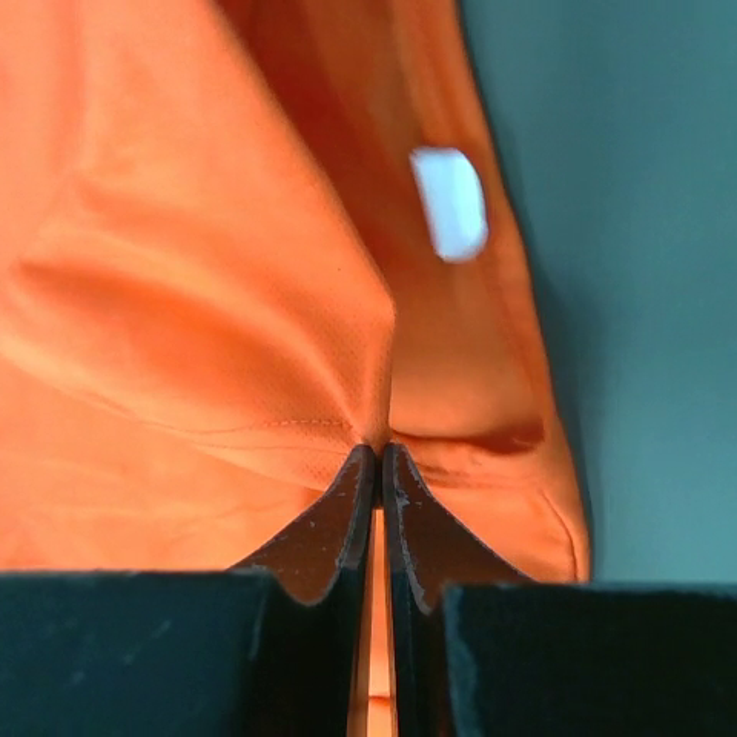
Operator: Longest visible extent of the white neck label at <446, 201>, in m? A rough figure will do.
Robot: roughly 0.03 m
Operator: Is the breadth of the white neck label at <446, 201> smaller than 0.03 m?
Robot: yep
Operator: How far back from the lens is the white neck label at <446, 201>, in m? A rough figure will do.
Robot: roughly 0.15 m
